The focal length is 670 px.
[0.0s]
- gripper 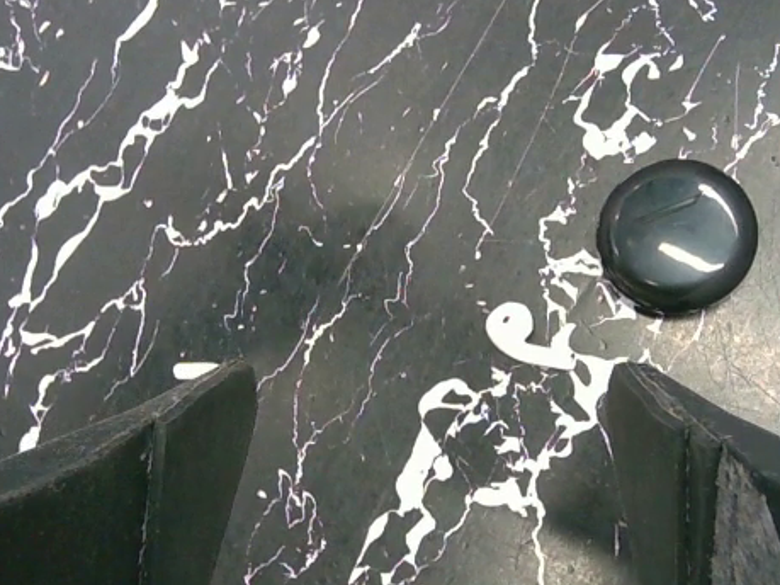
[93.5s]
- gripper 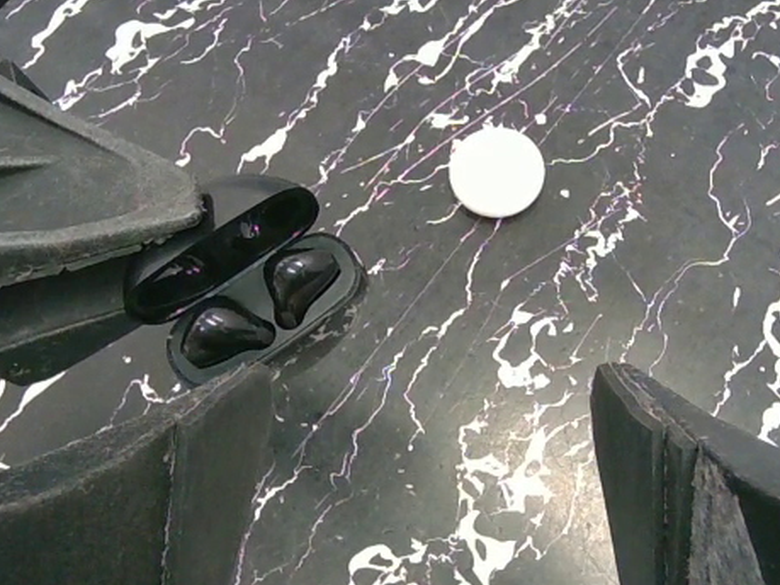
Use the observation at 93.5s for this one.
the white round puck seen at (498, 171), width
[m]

0.050

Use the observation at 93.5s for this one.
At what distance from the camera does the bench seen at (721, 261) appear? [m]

0.341

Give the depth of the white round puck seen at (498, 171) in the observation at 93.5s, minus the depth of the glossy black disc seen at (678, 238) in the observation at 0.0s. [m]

0.140

